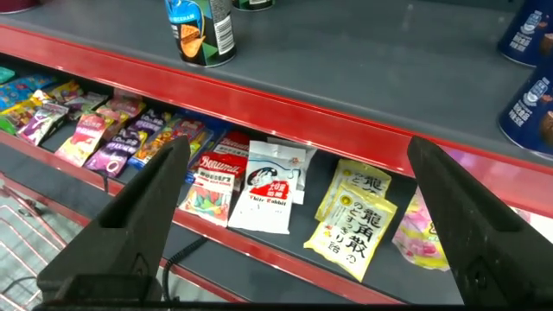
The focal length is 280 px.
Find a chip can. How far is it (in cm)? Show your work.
Position in the image: (200, 22)
Edge pixels: (173, 35), (231, 29)
Apparent span = √((231 - 173)² + (35 - 29)²) = 58 px
Physical span ≈ 5.9 cm
Distance from the camera = focal length × physical span / apparent span = 280 × 5.9 / 58 = 28.5 cm
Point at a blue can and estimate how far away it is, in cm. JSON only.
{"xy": [524, 44], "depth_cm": 29.5}
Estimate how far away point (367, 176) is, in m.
0.694
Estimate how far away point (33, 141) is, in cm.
83.7
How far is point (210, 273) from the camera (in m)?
0.962
